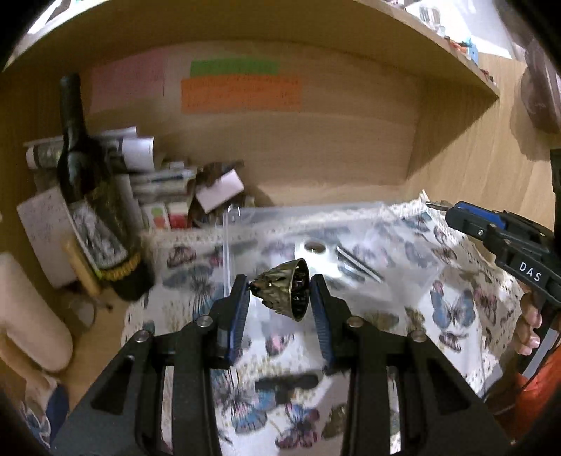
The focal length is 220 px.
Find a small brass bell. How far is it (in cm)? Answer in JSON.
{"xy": [286, 291], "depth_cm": 11.5}
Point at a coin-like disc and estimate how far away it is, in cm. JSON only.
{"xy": [314, 246], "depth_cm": 29.2}
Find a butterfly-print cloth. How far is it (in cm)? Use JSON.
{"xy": [455, 280], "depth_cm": 28.0}
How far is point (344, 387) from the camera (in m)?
0.166
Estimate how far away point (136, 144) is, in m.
0.197
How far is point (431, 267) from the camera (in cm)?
30.9
